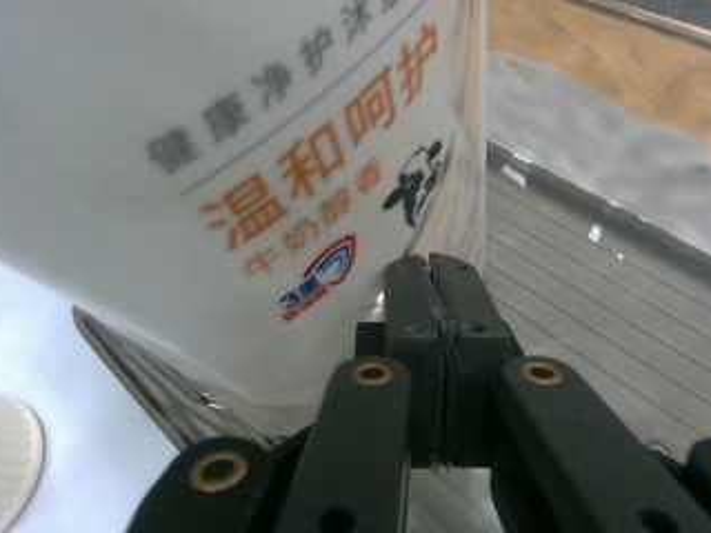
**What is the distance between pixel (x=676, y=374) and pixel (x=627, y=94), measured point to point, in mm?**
90 mm.

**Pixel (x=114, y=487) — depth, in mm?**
172 mm.

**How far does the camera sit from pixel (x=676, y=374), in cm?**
14.9 cm.

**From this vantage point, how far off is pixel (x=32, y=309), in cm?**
21.6 cm.

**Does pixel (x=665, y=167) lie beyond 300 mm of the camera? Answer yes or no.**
No.

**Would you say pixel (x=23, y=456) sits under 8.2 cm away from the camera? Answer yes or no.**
No.

